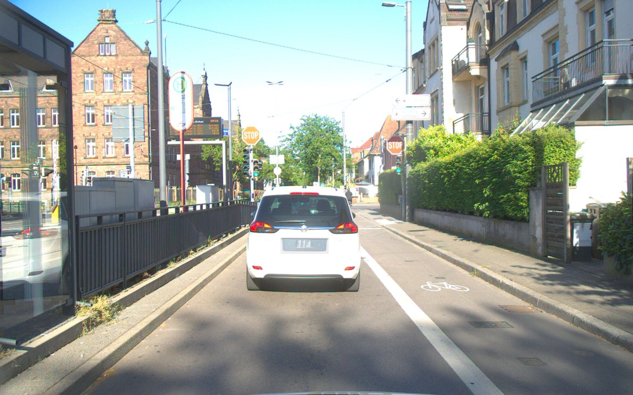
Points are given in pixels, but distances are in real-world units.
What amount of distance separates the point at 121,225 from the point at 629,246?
734 centimetres

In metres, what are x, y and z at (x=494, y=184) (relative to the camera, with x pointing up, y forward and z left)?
(0.24, 13.60, -4.42)

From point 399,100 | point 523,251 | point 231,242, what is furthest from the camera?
point 399,100

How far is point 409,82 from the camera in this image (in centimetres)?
4146

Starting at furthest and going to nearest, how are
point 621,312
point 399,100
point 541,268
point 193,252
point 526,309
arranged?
point 399,100 → point 193,252 → point 541,268 → point 526,309 → point 621,312

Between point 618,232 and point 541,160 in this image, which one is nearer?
point 618,232

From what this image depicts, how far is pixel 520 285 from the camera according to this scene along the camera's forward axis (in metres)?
8.54

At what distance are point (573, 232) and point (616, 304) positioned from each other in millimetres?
3863

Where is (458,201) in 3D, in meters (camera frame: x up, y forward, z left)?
(-0.22, 17.26, -4.43)

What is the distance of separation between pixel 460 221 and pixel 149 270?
11.7 meters

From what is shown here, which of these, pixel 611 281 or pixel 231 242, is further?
pixel 231 242

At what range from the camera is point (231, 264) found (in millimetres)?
11431

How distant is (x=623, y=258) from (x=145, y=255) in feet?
23.7

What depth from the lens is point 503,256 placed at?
11639 millimetres

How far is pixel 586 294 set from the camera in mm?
7521

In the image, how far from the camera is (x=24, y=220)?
5378mm

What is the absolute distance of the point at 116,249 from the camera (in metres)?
6.62

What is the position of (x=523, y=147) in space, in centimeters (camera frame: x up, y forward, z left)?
(98, 1173, -445)

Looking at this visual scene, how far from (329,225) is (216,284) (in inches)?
98.7

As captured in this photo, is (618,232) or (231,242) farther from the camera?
(231,242)

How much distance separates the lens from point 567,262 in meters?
10.1

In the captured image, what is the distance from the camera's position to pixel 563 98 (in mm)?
17330

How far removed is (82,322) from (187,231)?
203 inches
